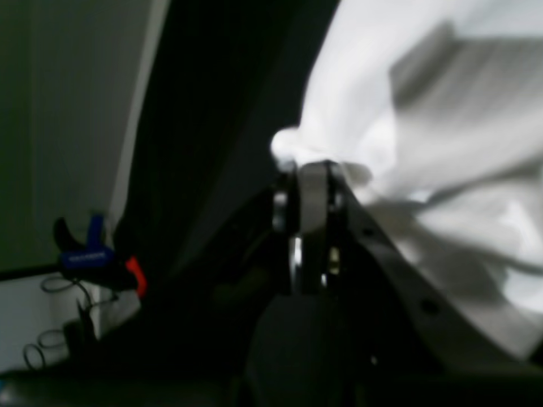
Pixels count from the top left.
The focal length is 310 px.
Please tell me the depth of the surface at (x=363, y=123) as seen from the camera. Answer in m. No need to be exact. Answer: about 0.14 m
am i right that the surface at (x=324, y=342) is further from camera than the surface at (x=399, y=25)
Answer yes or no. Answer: yes
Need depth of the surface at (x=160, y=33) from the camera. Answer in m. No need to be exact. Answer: about 0.36 m
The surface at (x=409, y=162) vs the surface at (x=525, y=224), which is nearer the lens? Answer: the surface at (x=525, y=224)
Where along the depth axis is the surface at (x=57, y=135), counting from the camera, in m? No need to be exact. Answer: about 0.44 m
